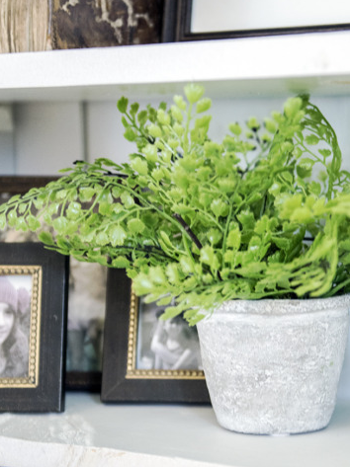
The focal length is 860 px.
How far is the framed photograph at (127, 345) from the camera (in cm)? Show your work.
Opposite edges: (121, 269), (121, 403)
True size ≈ 13.7 cm
Size in the image = 403 - 269 = 134 px
Distance = focal length * true size / size in the image = 860 * 13.7 / 134 = 87.9 cm
